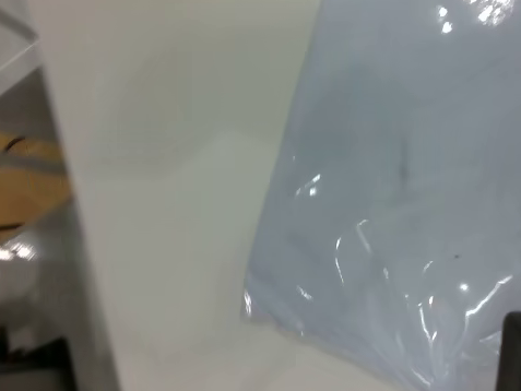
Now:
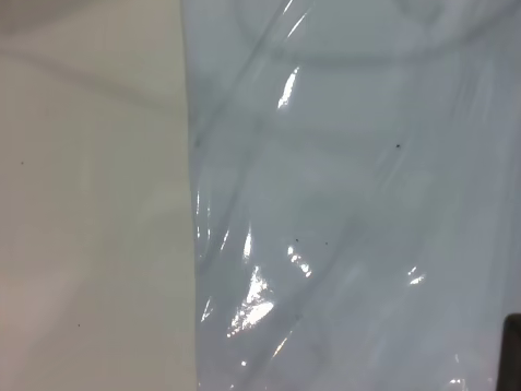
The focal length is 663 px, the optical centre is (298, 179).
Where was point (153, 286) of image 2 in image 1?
[255, 185]
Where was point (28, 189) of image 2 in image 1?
[101, 78]
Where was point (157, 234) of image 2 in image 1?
[254, 129]
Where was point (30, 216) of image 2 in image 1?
[106, 108]
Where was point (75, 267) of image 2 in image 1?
[165, 162]
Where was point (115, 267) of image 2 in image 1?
[210, 163]
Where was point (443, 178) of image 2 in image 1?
out of view
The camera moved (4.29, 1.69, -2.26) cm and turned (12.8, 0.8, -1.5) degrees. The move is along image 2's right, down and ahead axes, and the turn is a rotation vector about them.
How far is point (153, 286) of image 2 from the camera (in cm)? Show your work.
In image 1: (255, 185)
Lens distortion: small
Without the rotation = (255, 185) rotated by (-12.8, -0.8, 1.5) degrees = (242, 335)
Shift in x = 242 − 153 = 89 px
Pixels from centre = 242 − 298 = -56 px
Depth = (focal length × move right − pixels from centre × move ahead) / shift = (663 × 4.29 − (-56) × (-2.26)) / 89 = (2844.27 − 126.56) / 89 = 2717.71 / 89 = 30.5 cm
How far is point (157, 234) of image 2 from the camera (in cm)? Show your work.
In image 1: (254, 129)
Lens distortion: small
Without the rotation = (254, 129) rotated by (-12.8, -0.8, 1.5) degrees = (244, 277)
Shift in x = 244 − 157 = 87 px
Pixels from centre = 244 − 298 = -54 px
Depth = (focal length × move right − pixels from centre × move ahead) / shift = (663 × 4.29 − (-54) × (-2.26)) / 87 = (2844.27 − 122.04) / 87 = 2722.23 / 87 = 31.3 cm
